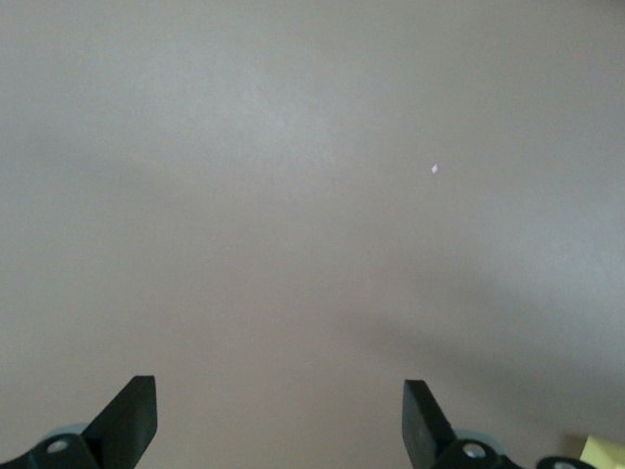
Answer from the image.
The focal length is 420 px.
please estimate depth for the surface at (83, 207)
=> roughly 58 cm
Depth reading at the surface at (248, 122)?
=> roughly 54 cm
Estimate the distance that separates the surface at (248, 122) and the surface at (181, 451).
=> roughly 47 cm
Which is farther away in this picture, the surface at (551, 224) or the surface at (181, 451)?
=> the surface at (181, 451)
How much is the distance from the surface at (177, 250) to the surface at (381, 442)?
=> roughly 38 cm
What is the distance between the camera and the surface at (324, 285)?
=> roughly 55 cm
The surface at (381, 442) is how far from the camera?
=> roughly 56 cm
